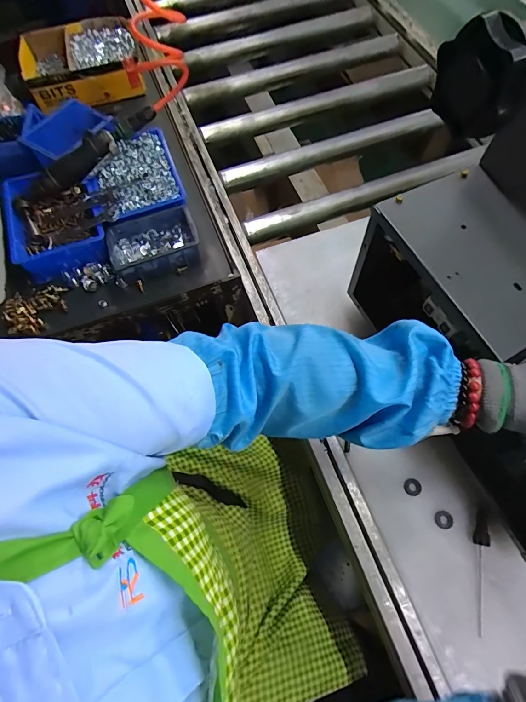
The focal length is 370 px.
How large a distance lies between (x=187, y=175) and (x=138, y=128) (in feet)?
0.943

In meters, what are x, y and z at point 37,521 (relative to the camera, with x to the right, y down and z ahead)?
(-0.111, 0.084, 0.182)

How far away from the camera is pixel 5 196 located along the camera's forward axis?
624 mm

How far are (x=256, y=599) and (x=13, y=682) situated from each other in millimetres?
478

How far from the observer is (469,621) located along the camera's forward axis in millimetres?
430

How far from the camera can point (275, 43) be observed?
0.974m

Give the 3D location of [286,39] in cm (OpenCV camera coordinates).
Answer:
(6.1, -82.1, 97.2)

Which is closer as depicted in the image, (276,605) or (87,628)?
(87,628)

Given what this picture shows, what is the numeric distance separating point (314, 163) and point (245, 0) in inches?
24.41

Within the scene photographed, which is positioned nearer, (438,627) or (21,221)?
(438,627)

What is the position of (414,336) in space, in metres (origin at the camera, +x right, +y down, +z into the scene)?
(0.122, -0.011, 0.297)

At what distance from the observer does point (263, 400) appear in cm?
32.1

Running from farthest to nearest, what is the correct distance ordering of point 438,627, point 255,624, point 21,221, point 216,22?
point 216,22
point 21,221
point 255,624
point 438,627

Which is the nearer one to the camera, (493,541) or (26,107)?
(493,541)

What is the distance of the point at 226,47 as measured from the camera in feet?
3.229

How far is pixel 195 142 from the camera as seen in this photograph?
80.9cm

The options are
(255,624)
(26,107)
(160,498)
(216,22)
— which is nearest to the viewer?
(160,498)

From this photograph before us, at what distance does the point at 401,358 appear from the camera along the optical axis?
0.312 meters

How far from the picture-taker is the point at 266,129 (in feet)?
2.878

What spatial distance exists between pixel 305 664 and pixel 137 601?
0.493 metres

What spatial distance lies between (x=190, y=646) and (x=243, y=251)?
0.569 metres

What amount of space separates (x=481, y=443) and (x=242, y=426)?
367 mm

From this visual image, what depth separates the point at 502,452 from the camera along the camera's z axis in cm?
48.5
